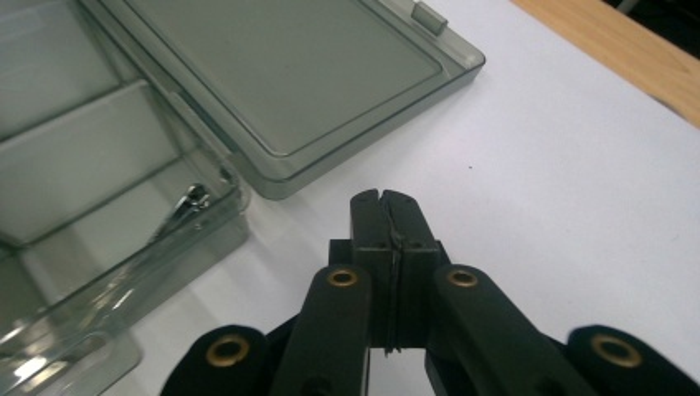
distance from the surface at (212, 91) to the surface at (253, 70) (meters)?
0.023 meters

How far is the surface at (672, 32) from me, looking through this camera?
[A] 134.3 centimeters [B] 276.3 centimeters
A

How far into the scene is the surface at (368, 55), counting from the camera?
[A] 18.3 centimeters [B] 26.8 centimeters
A

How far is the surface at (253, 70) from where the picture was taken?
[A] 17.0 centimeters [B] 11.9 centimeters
A

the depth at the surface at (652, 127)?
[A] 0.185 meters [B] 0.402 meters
A

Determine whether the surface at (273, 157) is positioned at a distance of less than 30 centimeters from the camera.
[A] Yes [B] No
A

